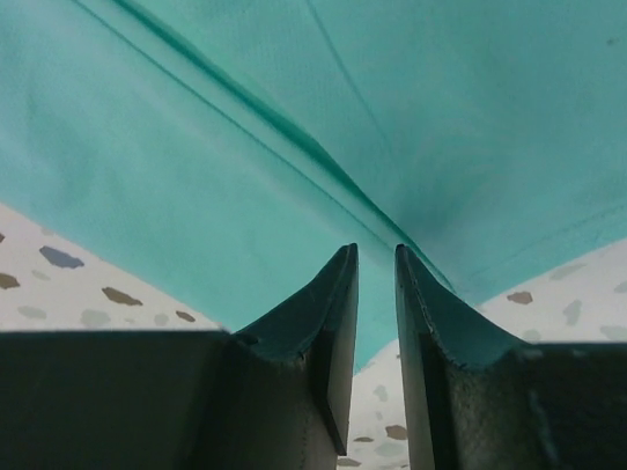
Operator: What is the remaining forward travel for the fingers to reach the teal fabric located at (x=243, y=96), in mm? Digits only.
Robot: 37
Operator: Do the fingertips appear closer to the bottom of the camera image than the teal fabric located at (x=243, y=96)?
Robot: yes
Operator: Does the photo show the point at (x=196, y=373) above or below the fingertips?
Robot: below
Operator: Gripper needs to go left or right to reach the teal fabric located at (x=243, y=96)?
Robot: left
